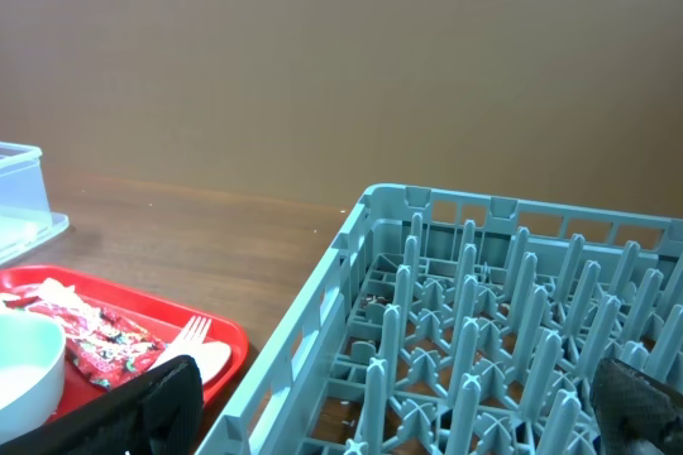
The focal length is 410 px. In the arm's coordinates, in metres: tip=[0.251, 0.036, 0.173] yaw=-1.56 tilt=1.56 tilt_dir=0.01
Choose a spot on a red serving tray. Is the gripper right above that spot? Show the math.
Red serving tray: pixel (161, 315)
Where the gripper would land: below the image
Error right in the image: about -0.206 m
Error up in the image: about 0.233 m
Image right, in the arm's axes = (cos(yaw), sin(yaw)) = (cos(-1.56), sin(-1.56)) = (0.011, -1.000)
Image up, in the arm's axes = (-sin(yaw), cos(yaw)) = (1.000, 0.011)
Move = error right * image right + error up * image up = -0.206 * (0.011, -1.000) + 0.233 * (1.000, 0.011) = (0.231, 0.209) m
New position = tip + move = (0.251, 0.036) + (0.231, 0.209) = (0.482, 0.245) m
Length of the move = sqrt(0.231^2 + 0.209^2) = 0.312 m
Lined up (within 0.02 m)? 0.312 >= 0.02, so no
